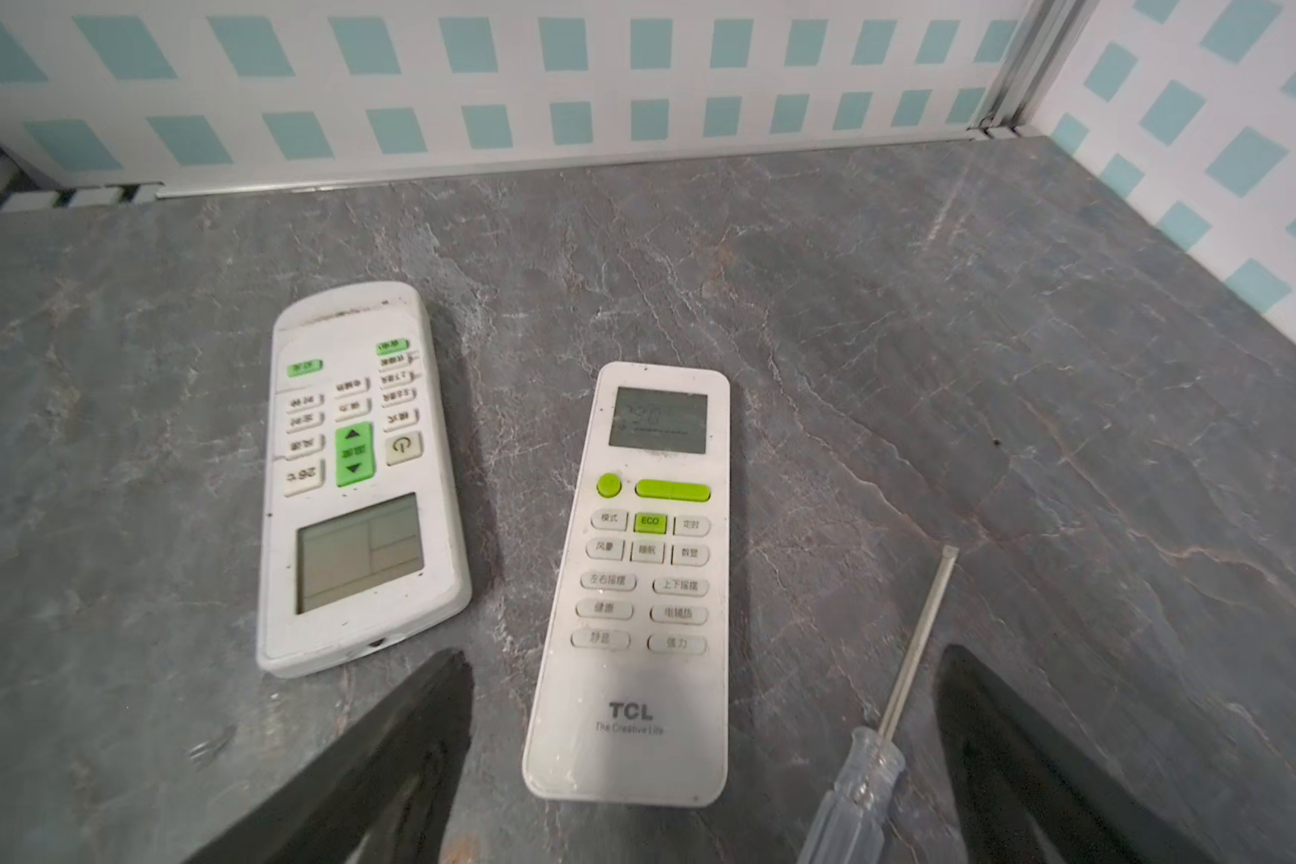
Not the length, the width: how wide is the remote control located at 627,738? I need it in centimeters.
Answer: 5.5 cm, roughly.
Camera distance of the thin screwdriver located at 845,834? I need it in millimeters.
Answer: Its depth is about 140 mm.
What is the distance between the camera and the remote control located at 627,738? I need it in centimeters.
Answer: Estimated at 14.1 cm.
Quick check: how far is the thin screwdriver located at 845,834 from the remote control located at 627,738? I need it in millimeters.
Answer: Approximately 66 mm.
